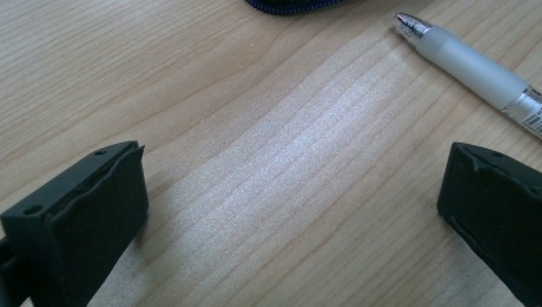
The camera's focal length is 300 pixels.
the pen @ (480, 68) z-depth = 10.8 cm
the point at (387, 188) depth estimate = 10.0 cm
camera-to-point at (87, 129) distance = 10.9 cm
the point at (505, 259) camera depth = 6.5 cm
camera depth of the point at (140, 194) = 8.3 cm
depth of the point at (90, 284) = 6.3 cm
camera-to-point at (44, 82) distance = 11.6 cm
